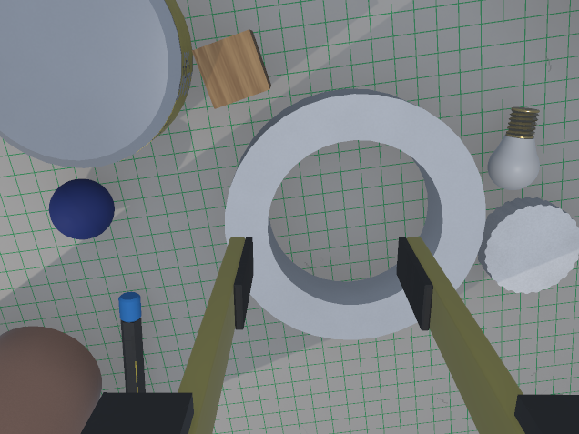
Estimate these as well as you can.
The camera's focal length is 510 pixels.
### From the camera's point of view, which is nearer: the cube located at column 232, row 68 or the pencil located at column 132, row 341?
the cube

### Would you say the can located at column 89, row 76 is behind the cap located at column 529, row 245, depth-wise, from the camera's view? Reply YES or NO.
NO

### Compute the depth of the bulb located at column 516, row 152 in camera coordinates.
21.8 centimetres

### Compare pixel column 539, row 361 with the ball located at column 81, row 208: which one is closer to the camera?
the ball located at column 81, row 208

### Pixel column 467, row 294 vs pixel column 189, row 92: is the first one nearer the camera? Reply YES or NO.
NO

